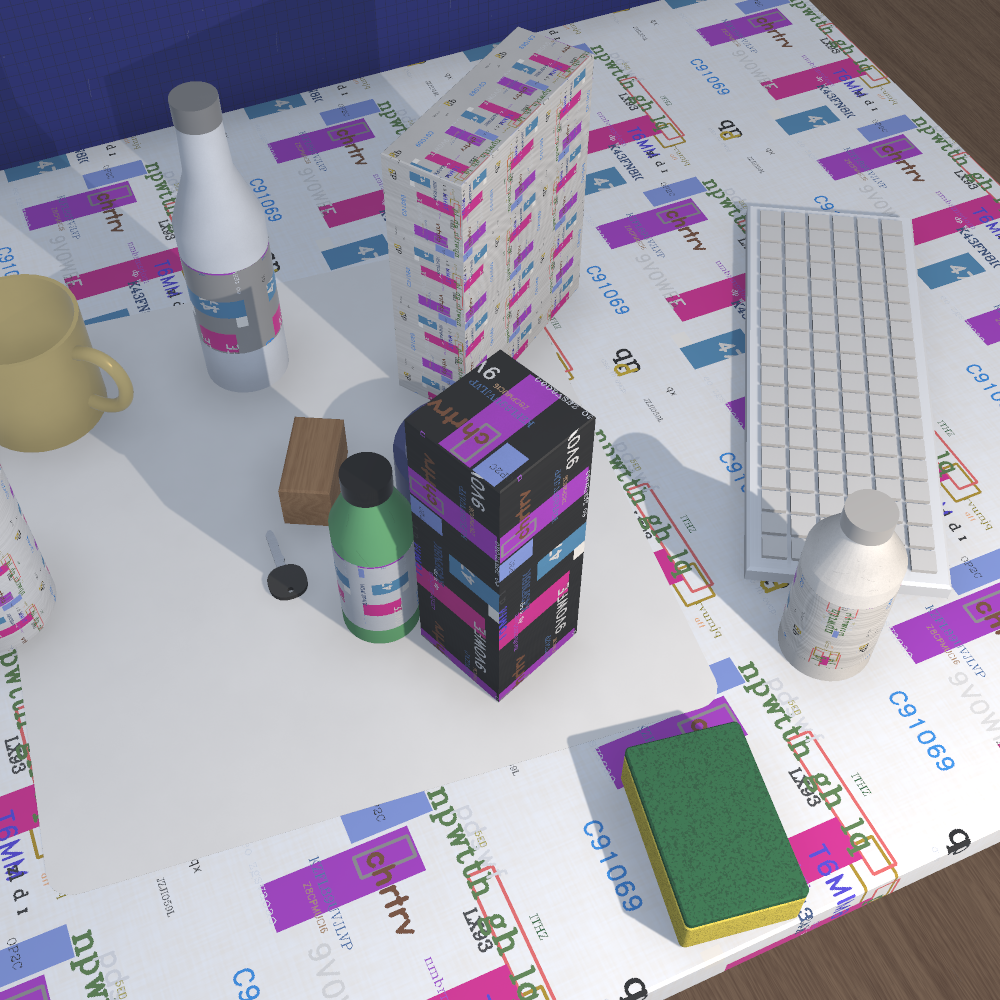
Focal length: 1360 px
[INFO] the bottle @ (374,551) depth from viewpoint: 30.5 inches
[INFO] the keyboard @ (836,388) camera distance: 37.9 inches
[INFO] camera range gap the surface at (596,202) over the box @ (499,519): 17.0 inches
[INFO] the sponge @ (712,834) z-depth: 29.0 inches
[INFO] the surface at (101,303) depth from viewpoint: 40.8 inches
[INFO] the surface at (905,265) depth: 41.0 inches
